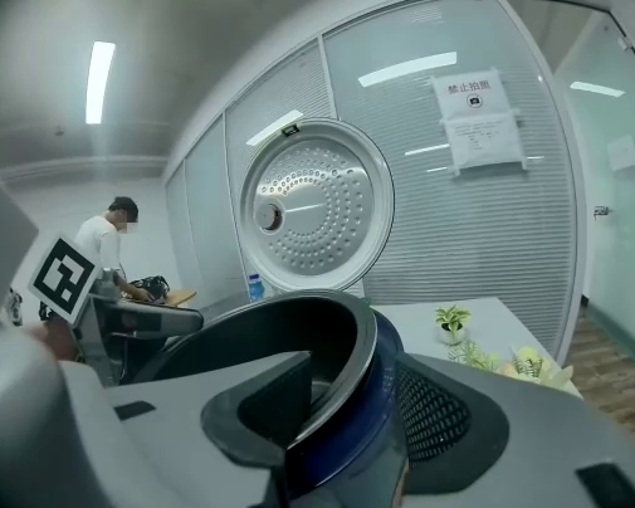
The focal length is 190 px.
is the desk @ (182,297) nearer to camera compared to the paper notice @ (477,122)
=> Nope
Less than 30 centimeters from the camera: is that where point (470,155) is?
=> Nope
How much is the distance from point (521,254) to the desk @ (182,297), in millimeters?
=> 2467
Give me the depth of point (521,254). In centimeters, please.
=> 54.1
